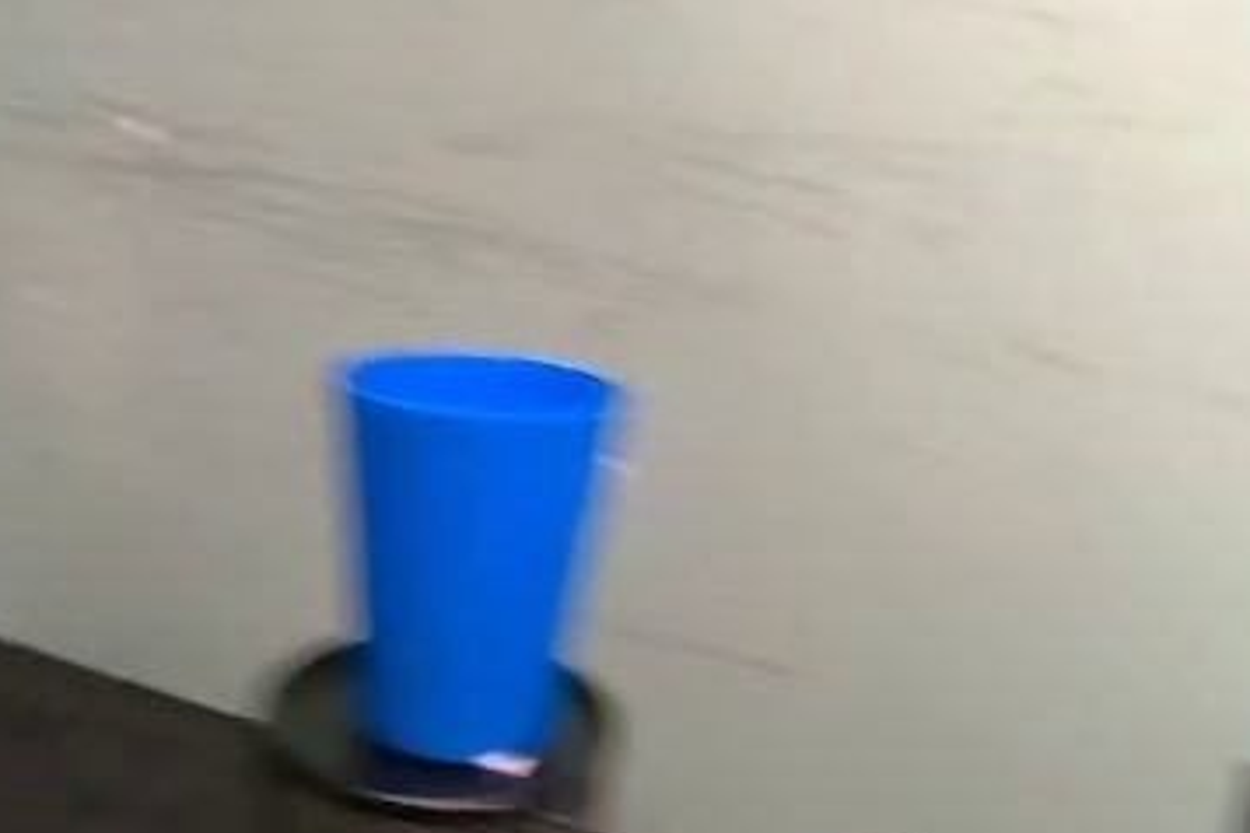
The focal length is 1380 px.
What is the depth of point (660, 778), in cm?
75.0
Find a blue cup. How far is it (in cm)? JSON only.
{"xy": [470, 547], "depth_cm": 28.5}
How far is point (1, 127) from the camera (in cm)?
87.4
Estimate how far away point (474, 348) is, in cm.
74.3
